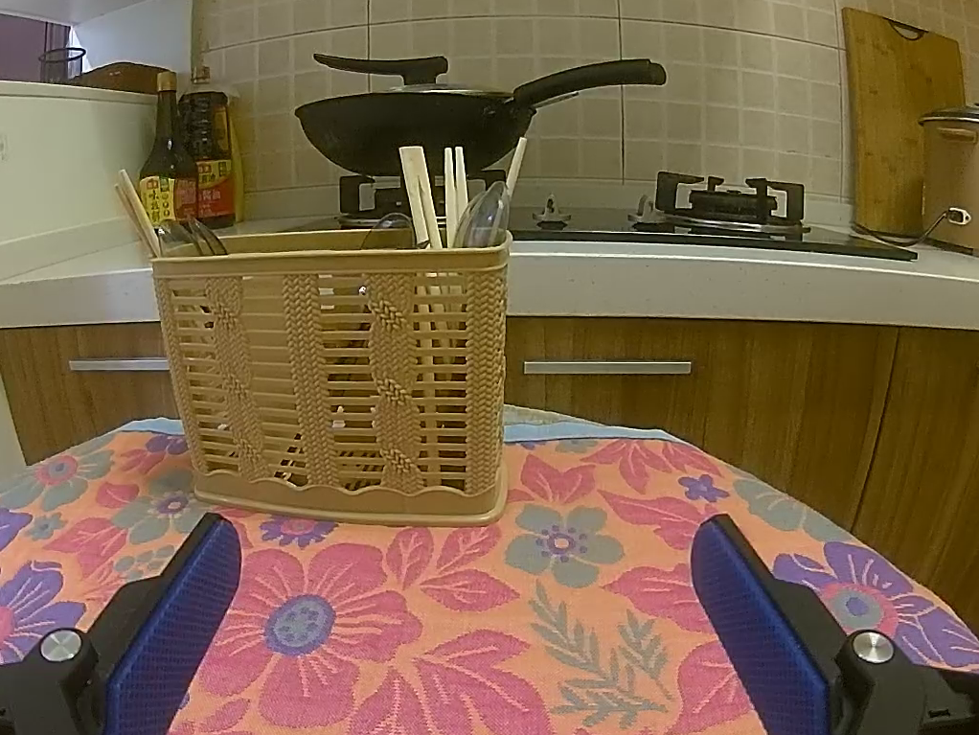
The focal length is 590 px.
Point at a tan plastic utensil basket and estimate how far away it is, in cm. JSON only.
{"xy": [337, 378], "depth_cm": 28.4}
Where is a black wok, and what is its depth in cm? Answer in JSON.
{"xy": [358, 130], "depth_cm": 64.1}
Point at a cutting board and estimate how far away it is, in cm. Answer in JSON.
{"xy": [901, 70], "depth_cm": 82.0}
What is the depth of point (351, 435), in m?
0.294
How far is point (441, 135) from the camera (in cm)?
64.5
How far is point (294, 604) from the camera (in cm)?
24.5
